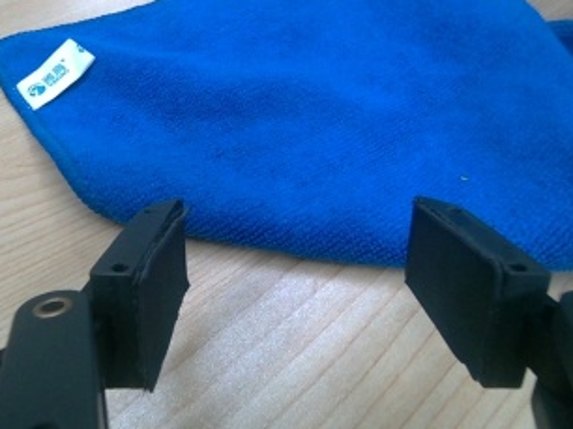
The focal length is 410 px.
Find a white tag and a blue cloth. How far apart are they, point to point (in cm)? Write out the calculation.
White tag: at (68, 62), depth ≈ 18.7 cm
Blue cloth: at (294, 102), depth ≈ 17.8 cm
Gap in the image plane ≈ 10.6 cm
Depth gap = 18.7 - 17.8 = 0.9 cm
Straight-line distance = √(gap in the image plane² + depth gap²) = √(10.6² + 0.9²) = 10.6 cm
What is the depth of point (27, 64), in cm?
18.9
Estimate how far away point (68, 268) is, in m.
0.138
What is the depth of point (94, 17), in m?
0.216
